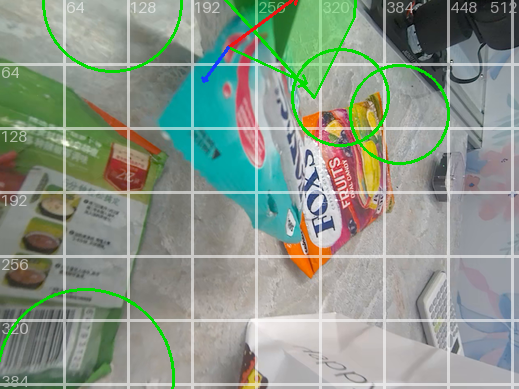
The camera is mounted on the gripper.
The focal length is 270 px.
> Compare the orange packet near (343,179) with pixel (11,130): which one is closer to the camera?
pixel (11,130)
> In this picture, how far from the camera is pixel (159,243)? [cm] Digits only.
18.7
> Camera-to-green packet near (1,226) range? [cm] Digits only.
13.6
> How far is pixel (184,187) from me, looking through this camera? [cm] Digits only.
19.9
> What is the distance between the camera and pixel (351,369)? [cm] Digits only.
17.7
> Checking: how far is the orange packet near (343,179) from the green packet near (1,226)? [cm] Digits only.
23.7
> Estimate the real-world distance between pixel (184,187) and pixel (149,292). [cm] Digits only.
7.1
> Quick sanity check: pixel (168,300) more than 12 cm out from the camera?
Yes
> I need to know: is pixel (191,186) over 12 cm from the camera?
Yes
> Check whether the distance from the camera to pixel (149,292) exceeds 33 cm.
No
